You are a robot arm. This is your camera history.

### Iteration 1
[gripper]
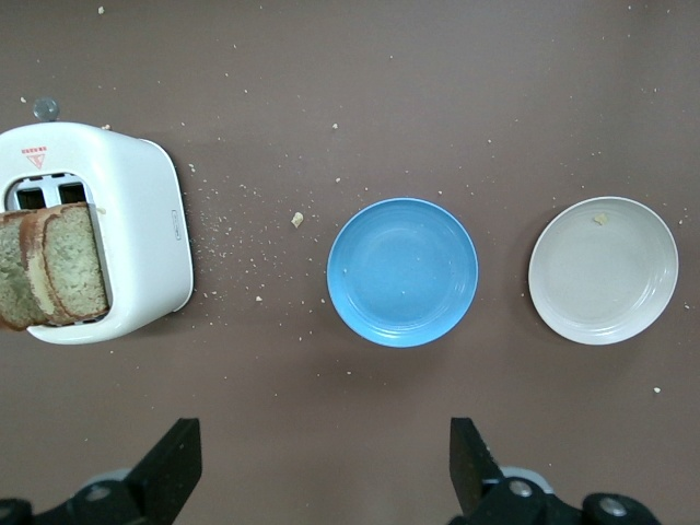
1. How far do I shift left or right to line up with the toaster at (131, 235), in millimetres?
217 millimetres left

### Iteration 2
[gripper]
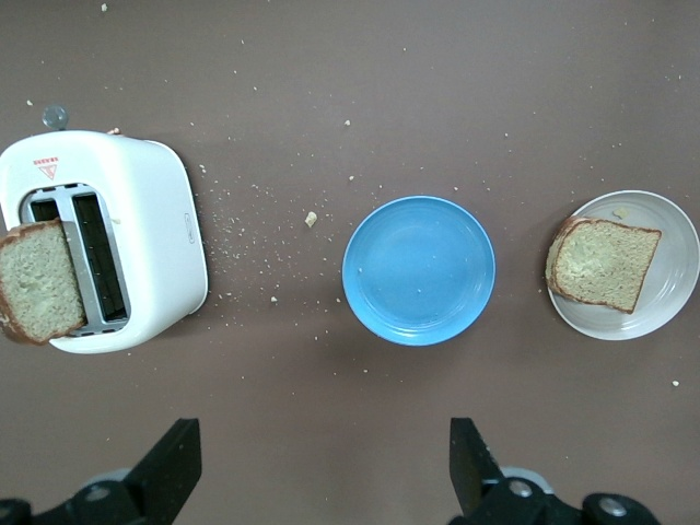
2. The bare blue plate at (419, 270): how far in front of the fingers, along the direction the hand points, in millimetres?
404 millimetres

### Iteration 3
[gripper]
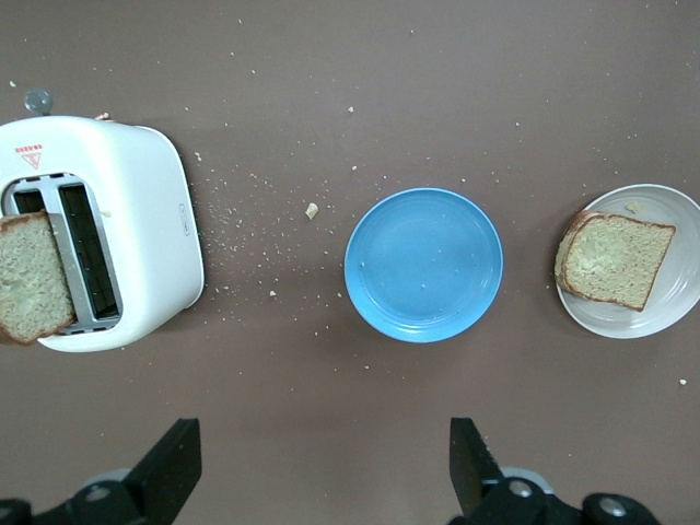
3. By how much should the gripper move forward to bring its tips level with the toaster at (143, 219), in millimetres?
252 millimetres

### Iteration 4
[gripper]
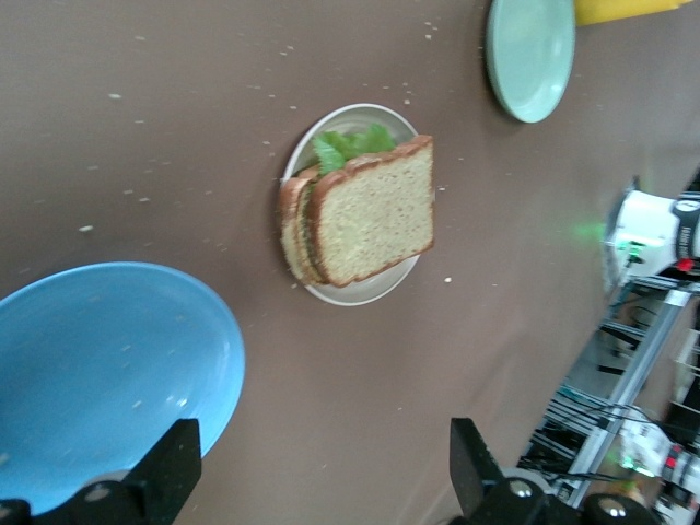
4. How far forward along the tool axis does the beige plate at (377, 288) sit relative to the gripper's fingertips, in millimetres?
307 millimetres
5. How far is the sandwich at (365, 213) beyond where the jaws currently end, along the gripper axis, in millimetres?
213 millimetres
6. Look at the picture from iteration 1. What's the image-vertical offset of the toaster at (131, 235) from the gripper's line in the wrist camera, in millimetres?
71 millimetres up
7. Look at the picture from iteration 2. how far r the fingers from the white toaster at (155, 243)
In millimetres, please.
346 millimetres
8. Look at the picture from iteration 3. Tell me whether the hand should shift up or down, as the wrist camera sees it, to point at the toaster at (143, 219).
up
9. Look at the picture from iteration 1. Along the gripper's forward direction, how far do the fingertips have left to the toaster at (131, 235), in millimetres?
273 millimetres
